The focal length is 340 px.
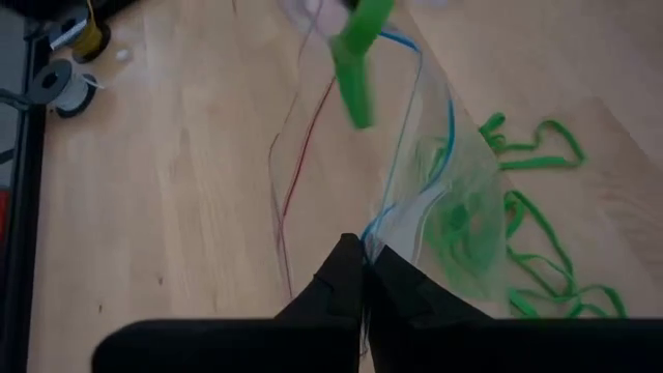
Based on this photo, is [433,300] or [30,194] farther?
[30,194]

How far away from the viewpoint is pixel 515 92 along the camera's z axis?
268 mm

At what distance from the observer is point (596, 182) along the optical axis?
0.23 meters

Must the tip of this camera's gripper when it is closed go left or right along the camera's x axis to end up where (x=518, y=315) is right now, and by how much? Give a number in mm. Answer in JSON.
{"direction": "right", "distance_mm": 112}

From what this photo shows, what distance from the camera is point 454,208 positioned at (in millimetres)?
243

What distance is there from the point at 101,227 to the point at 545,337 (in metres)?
0.42

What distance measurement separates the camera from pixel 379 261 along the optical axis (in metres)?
0.08

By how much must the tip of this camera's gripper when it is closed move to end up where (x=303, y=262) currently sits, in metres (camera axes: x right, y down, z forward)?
(-0.035, 0.041, 0.166)

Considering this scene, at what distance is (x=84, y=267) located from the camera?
0.34 m

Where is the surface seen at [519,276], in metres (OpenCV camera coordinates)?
(0.126, 0.059, 0.226)

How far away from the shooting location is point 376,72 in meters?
0.31

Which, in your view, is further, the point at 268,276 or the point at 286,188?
the point at 286,188

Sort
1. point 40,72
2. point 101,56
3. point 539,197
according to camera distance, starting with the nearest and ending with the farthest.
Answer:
point 539,197
point 40,72
point 101,56

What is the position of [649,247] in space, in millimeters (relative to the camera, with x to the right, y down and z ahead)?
(200, 37, 211)

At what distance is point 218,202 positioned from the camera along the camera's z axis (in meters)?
0.32

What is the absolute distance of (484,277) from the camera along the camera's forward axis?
22.8cm

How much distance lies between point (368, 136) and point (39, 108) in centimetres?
45.3

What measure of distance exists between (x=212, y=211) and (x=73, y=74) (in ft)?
0.93

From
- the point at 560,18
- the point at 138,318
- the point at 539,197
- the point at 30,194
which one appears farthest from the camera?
the point at 30,194

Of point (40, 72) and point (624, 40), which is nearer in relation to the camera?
point (624, 40)

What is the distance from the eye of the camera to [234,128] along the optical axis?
0.34 meters

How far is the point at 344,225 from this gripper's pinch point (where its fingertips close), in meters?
0.17

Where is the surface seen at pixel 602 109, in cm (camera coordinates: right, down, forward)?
(19.9, -5.9, 24.5)

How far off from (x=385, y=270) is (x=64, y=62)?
52.1cm

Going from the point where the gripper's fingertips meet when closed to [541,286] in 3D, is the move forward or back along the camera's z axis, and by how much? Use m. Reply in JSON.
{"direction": "forward", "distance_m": 0.111}

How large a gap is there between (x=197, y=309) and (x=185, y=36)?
1.072 ft

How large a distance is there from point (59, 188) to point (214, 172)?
0.22m
